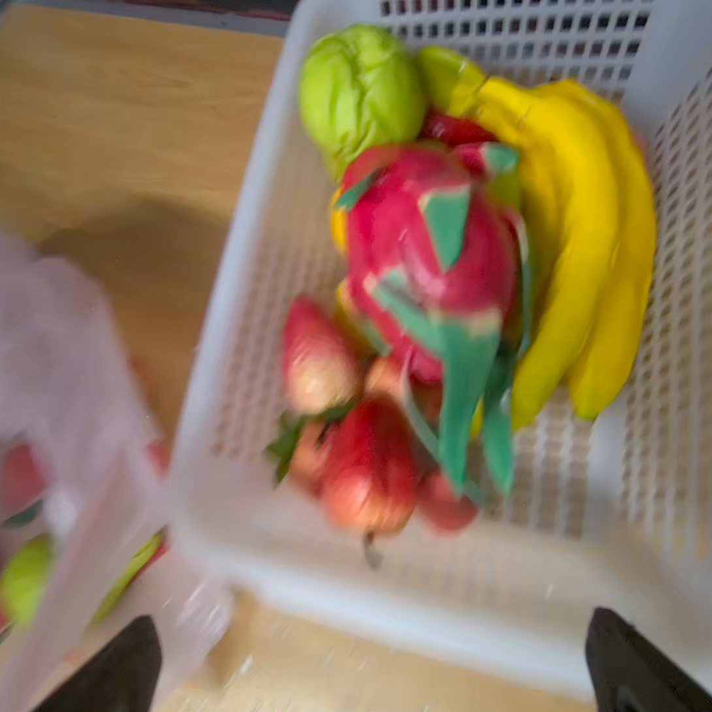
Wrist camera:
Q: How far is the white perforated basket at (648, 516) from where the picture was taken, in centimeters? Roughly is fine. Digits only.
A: 22
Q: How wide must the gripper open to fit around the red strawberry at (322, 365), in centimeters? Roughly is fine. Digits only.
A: 4
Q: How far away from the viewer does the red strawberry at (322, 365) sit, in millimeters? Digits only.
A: 248
